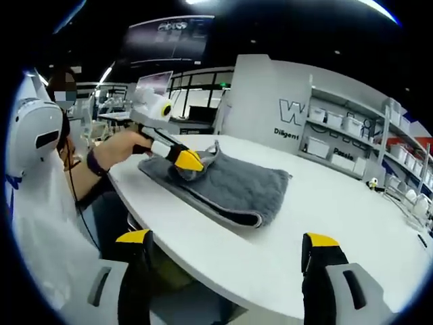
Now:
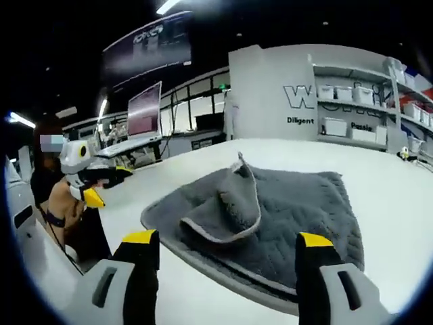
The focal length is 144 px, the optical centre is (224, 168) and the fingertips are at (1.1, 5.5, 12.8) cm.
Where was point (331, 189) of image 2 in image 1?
[274, 178]
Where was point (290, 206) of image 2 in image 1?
[238, 175]
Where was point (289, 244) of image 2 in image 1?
[229, 191]
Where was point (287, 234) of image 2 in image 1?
[229, 186]
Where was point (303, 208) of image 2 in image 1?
[245, 178]
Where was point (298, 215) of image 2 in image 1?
[240, 180]
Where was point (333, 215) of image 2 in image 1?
[265, 188]
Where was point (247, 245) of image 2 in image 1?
[202, 183]
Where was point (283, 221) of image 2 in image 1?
[229, 180]
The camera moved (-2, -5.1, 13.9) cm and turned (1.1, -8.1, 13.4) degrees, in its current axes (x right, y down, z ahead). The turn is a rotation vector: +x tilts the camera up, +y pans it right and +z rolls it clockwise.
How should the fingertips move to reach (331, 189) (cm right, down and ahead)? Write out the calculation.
Same point in image 1: (274, 178)
Lens distortion: too large to triangulate
Estimated depth ~ 23.8 cm
Right of the camera ~ 22.6 cm
Down from the camera ~ 4.5 cm
Offset = (right, down, depth) - fingertips = (22.6, 4.5, 23.8) - (1.1, 5.5, 12.8) = (21.5, -1.0, 11.0) cm
Between the fingers? no
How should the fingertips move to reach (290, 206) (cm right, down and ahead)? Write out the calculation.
Same point in image 1: (238, 175)
Lens distortion: too large to triangulate
Estimated depth ~ 20.2 cm
Right of the camera ~ 10.3 cm
Down from the camera ~ 6.0 cm
Offset = (right, down, depth) - fingertips = (10.3, 6.0, 20.2) - (1.1, 5.5, 12.8) = (9.2, 0.5, 7.4) cm
Between the fingers? no
